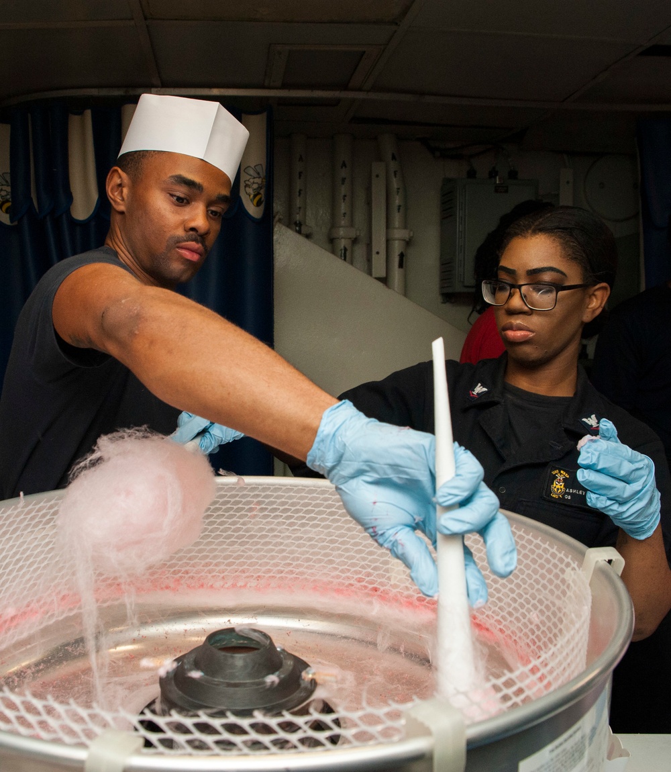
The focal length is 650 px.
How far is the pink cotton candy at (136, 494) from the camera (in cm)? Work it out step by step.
Edges: (63, 497), (214, 496)
Actual size ≈ 20.0 cm
Size in pixels = √((214 - 63)² + (497 - 496)²) = 151 px
Depth = focal length · actual size / size in pixels = 650 · 20.0 / 151 = 86.1 cm
